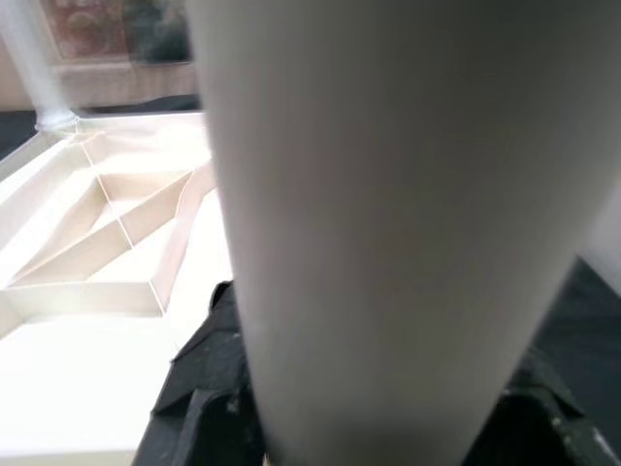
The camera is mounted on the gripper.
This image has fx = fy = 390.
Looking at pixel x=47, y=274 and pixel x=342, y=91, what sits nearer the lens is pixel x=342, y=91.
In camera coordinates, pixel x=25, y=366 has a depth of 205 millimeters.
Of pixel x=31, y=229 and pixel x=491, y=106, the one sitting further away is pixel x=31, y=229.
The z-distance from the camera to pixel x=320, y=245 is 49 millimeters.
